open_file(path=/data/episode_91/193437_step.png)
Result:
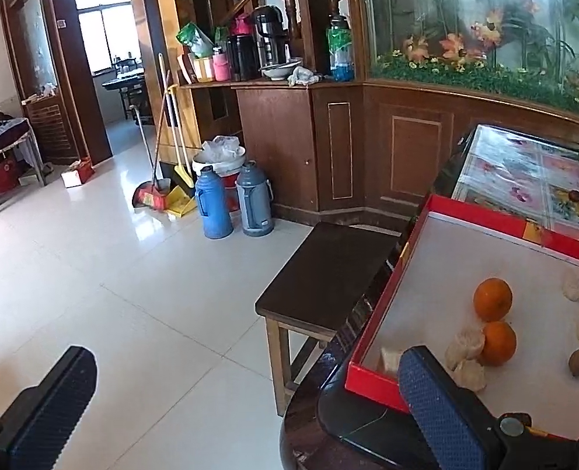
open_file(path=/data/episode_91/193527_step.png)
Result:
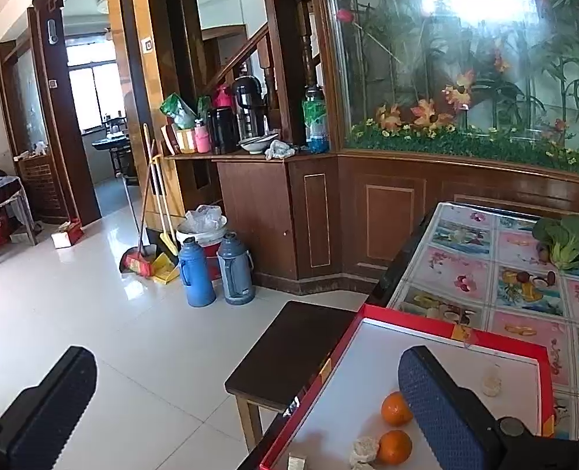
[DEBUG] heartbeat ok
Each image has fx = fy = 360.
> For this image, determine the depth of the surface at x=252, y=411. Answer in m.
0.79 m.
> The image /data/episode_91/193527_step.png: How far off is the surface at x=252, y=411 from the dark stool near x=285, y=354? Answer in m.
0.17 m.
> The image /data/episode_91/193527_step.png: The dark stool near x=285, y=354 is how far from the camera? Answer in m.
0.81 m.
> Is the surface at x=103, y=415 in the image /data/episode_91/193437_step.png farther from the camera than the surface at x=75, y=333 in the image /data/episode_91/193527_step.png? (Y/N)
N.
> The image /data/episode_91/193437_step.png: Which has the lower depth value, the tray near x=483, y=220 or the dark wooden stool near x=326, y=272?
The tray.
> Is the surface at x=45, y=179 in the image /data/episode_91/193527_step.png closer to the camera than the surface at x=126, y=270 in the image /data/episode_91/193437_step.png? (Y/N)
N.
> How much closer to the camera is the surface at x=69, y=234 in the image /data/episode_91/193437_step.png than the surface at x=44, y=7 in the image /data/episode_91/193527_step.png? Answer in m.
0.36 m.
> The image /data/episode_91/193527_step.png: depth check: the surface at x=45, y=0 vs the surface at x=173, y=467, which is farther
The surface at x=45, y=0.
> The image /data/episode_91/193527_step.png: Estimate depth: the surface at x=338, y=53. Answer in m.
1.50 m.
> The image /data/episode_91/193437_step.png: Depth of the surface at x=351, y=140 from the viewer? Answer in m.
1.63 m.
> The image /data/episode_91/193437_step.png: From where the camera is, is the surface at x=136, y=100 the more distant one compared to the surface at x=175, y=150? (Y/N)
Y.
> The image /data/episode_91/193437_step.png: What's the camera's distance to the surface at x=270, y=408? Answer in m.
1.00 m.
